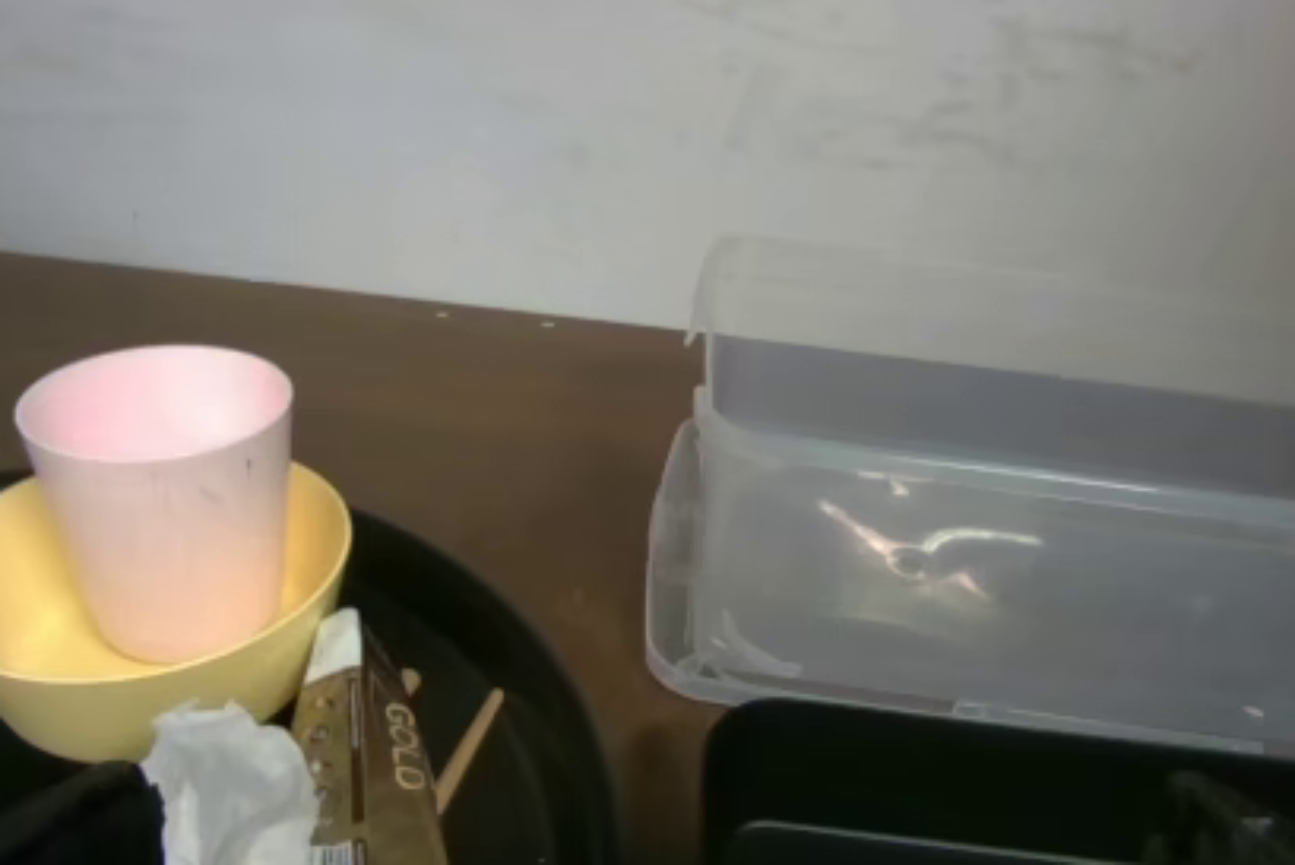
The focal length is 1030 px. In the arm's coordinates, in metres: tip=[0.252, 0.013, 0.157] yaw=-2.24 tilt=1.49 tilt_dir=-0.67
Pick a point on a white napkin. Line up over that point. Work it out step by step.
White napkin: pixel (223, 765)
Spot straight below the gripper: below the picture
Offset right in the picture ≈ -0.084 m
Offset up in the picture ≈ 0.094 m
Picture right, in the arm's axes = (cos(yaw), sin(yaw)) = (cos(-2.24), sin(-2.24)) = (-0.620, -0.784)
Picture up, in the arm's axes = (-sin(yaw), cos(yaw)) = (0.784, -0.620)
Move = offset right * picture right + offset up * picture up = -0.084 * (-0.620, -0.784) + 0.094 * (0.784, -0.620) = (0.126, 0.008) m
Target = tip + move = (0.252, 0.013) + (0.126, 0.008) = (0.378, 0.021) m
Length of the move = sqrt(0.126^2 + 0.008^2) = 0.126 m
Lined up before moving (within 0.02 m)? 0.126 >= 0.02, so no
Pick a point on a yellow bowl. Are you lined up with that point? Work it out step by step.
Yellow bowl: pixel (80, 698)
Spot straight below the gripper: below the picture
Offset right in the picture ≈ -0.138 m
Offset up in the picture ≈ 0.133 m
Picture right, in the arm's axes = (cos(yaw), sin(yaw)) = (cos(-2.24), sin(-2.24)) = (-0.620, -0.784)
Picture up, in the arm's axes = (-sin(yaw), cos(yaw)) = (0.784, -0.620)
Move = offset right * picture right + offset up * picture up = -0.138 * (-0.620, -0.784) + 0.133 * (0.784, -0.620) = (0.190, 0.026) m
Target = tip + move = (0.252, 0.013) + (0.190, 0.026) = (0.442, 0.039) m
Length of the move = sqrt(0.190^2 + 0.026^2) = 0.192 m
Lined up (within 0.02 m)? 0.192 >= 0.02, so no
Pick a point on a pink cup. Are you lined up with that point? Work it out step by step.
Pink cup: pixel (153, 426)
Spot straight below the gripper: below the picture
Offset right in the picture ≈ -0.155 m
Offset up in the picture ≈ 0.227 m
Picture right, in the arm's axes = (cos(yaw), sin(yaw)) = (cos(-2.24), sin(-2.24)) = (-0.620, -0.784)
Picture up, in the arm's axes = (-sin(yaw), cos(yaw)) = (0.784, -0.620)
Move = offset right * picture right + offset up * picture up = -0.155 * (-0.620, -0.784) + 0.227 * (0.784, -0.620) = (0.274, -0.019) m
Target = tip + move = (0.252, 0.013) + (0.274, -0.019) = (0.526, -0.006) m
Length of the move = sqrt(0.274^2 + (-0.019)^2) = 0.275 m
Lined up (within 0.02 m)? 0.275 >= 0.02, so no
